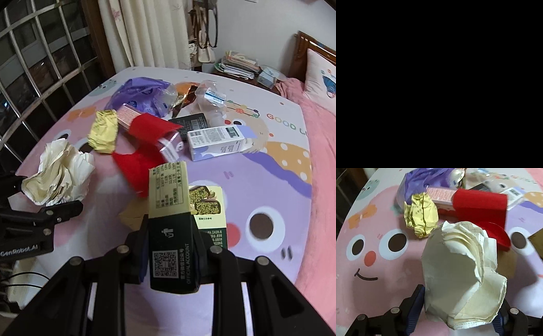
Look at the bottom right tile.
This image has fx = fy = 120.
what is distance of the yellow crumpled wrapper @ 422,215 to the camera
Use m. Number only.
0.185

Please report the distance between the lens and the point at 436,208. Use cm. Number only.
20.0

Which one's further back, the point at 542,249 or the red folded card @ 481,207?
red folded card @ 481,207

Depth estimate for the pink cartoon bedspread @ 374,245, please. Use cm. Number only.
23.8

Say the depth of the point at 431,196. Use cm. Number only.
20.1

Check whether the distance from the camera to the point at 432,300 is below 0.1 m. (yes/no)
Yes.

